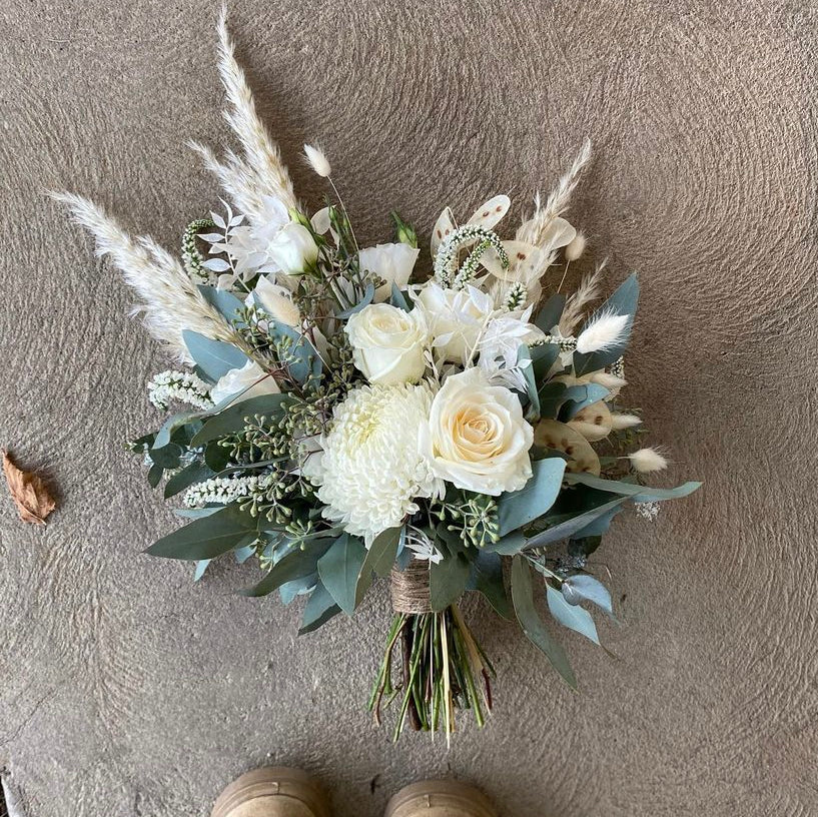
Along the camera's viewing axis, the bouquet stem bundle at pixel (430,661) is 77.5 centimeters out.
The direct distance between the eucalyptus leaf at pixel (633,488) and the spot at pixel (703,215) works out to 31.8 centimeters.
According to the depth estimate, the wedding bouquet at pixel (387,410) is 63.5 centimeters from the camera.
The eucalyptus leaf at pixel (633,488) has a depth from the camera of 63.4 centimeters.
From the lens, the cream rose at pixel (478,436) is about 60.9 centimeters away.
